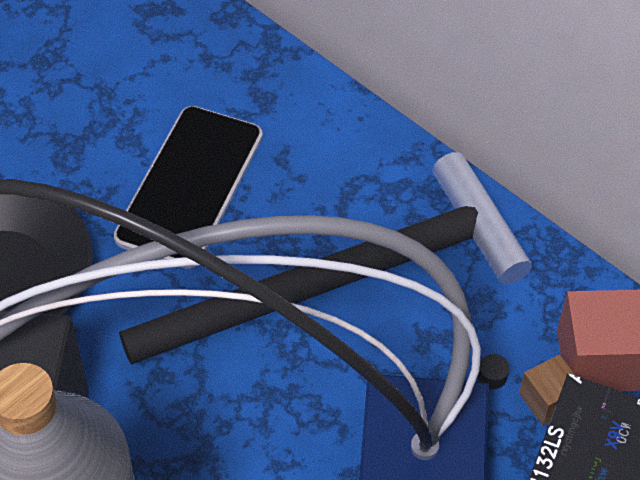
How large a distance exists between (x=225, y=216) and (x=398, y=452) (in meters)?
0.256

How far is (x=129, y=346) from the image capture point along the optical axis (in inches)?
41.46

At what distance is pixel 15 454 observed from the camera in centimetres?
72.0

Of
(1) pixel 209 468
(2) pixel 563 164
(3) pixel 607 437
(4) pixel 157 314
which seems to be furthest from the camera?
(2) pixel 563 164

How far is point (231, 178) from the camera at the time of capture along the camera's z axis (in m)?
1.158

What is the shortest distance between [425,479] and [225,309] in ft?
0.645

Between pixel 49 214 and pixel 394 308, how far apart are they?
0.877ft

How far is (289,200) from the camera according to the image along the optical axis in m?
1.157

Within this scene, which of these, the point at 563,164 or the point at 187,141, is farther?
the point at 563,164

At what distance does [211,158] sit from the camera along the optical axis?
1169 millimetres

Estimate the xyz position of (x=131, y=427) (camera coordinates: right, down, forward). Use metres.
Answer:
(-0.131, 0.130, 1.043)

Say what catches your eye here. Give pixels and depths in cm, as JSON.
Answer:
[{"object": "phone", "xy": [193, 175], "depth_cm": 115.9}, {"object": "cube", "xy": [544, 387], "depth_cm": 103.2}]

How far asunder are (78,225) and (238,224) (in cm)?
25.9

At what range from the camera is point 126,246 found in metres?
1.123

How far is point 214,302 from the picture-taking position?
1.073 metres

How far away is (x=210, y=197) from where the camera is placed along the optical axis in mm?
1147

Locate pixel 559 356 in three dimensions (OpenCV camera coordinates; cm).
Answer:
(16.6, 8.1, 104.6)

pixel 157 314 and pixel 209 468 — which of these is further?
pixel 157 314
